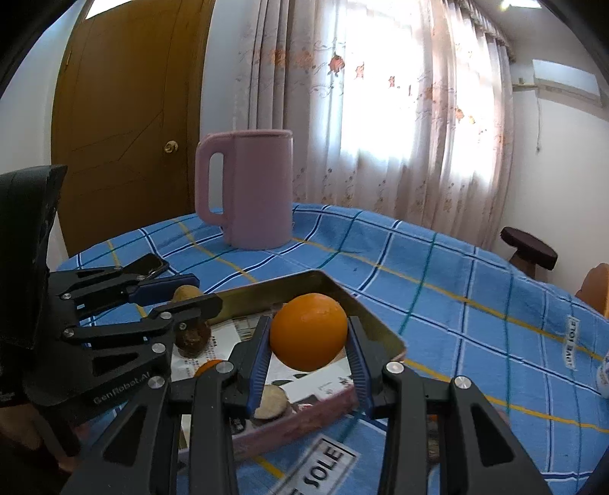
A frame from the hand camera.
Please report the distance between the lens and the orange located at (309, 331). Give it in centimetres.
10 centimetres
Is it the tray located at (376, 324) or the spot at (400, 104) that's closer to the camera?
The tray located at (376, 324)
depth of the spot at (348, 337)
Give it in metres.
0.10 metres
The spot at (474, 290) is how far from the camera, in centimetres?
29 centimetres
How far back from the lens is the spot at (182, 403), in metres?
0.06 metres
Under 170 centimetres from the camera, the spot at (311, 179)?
Yes
